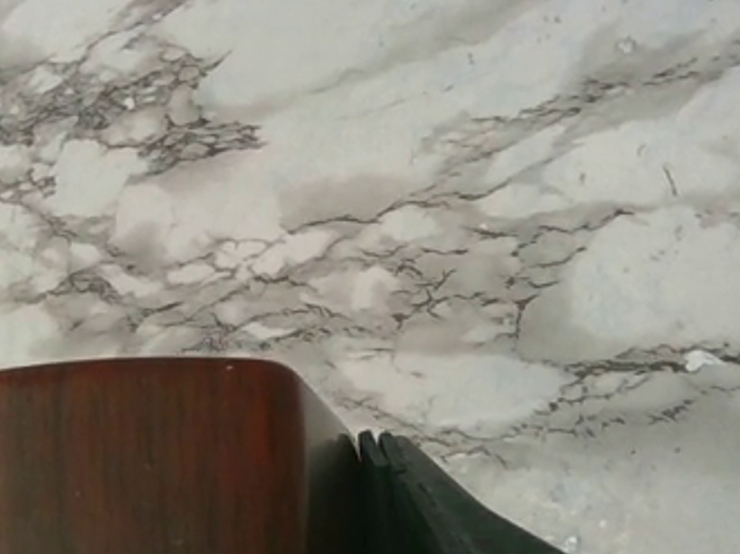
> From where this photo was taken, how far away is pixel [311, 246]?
That's 13.1 in.
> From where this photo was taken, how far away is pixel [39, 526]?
That's 3.2 in.
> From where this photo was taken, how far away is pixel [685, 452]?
That's 9.8 in.
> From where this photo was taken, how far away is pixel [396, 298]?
That's 12.1 in.
